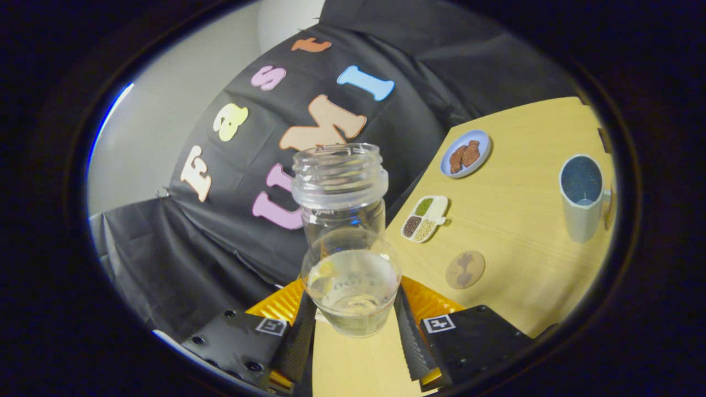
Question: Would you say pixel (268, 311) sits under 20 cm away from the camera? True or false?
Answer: true

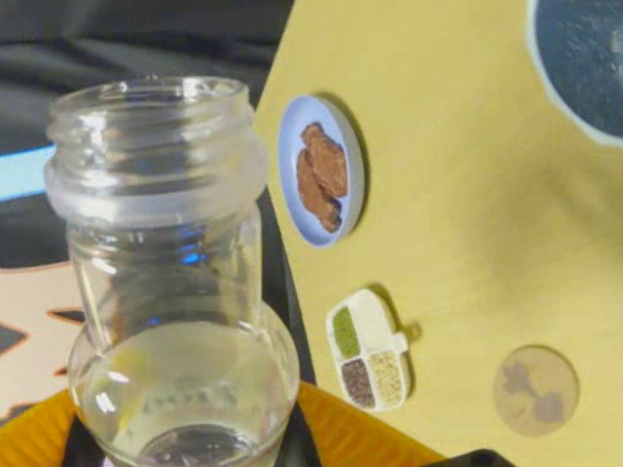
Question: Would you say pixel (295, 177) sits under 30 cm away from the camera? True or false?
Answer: false

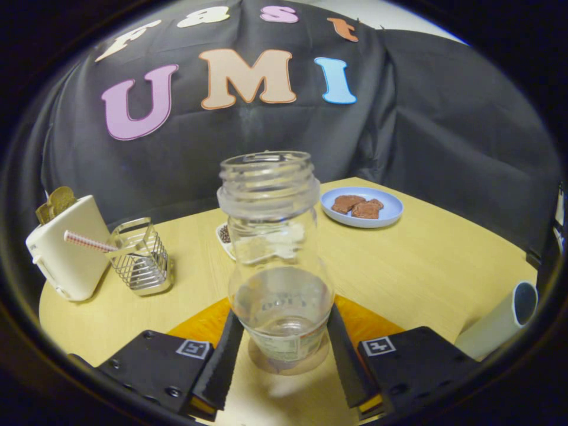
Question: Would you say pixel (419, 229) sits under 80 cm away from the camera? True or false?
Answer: true

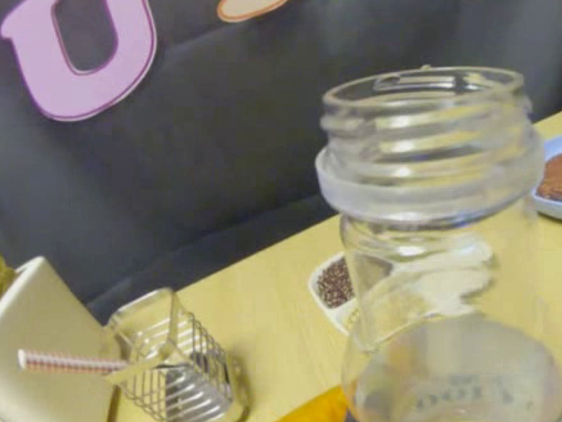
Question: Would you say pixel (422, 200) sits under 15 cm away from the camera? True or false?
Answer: true

